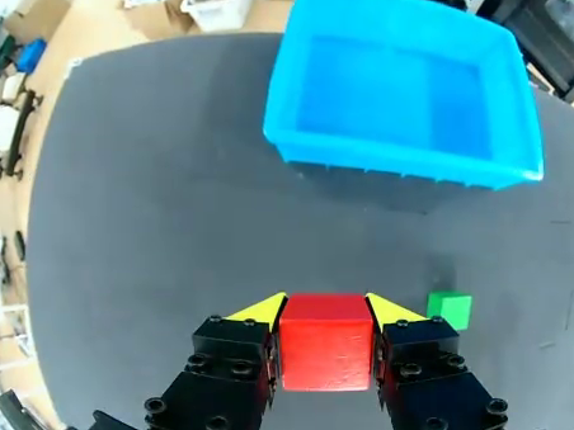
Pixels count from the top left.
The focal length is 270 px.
Query: At what distance from the camera does pixel [292, 240] appear (inches)?
Result: 9.0 inches
Query: What distance is the red cube from the camera at (inches)?
Result: 3.6 inches
